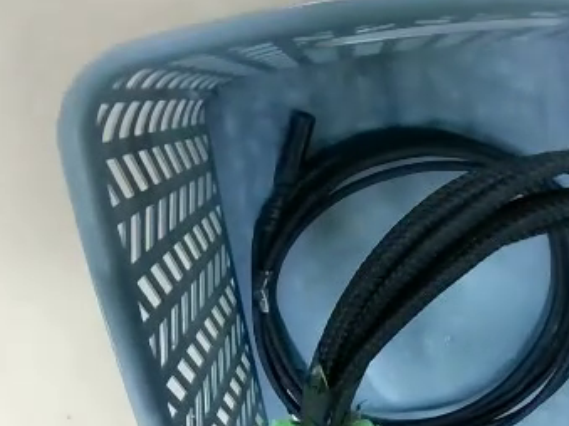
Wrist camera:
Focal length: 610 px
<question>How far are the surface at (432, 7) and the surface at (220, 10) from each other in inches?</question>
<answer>5.7</answer>
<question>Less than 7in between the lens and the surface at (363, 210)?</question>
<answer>No</answer>
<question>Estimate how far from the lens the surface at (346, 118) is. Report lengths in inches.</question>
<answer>10.6</answer>
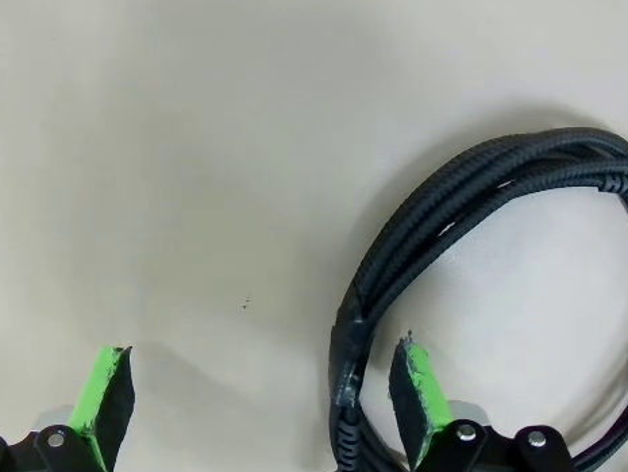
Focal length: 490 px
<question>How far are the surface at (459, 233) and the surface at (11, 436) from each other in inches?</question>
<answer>7.8</answer>
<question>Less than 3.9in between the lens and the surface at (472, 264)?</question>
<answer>No</answer>
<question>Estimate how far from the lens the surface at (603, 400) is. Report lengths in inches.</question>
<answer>7.2</answer>
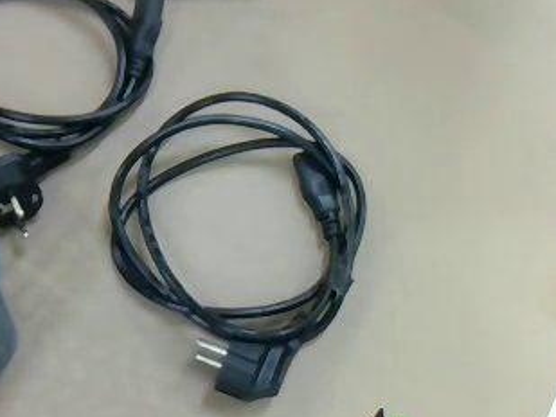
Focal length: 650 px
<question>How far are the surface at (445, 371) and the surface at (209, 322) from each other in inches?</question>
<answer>6.1</answer>
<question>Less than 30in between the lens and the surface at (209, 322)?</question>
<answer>Yes</answer>
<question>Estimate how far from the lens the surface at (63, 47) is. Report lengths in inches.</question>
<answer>17.0</answer>
